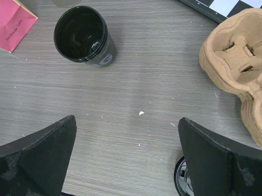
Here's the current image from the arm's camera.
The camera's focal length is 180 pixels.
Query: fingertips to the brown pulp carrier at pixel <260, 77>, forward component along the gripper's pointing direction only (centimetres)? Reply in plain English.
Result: Along the gripper's pointing direction, the brown pulp carrier at pixel <260, 77> lies ahead of the fingertips by 9.4 cm.
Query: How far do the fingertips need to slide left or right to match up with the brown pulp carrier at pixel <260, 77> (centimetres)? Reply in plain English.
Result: Relative to the jaws, the side-to-side position of the brown pulp carrier at pixel <260, 77> is 18.0 cm right.
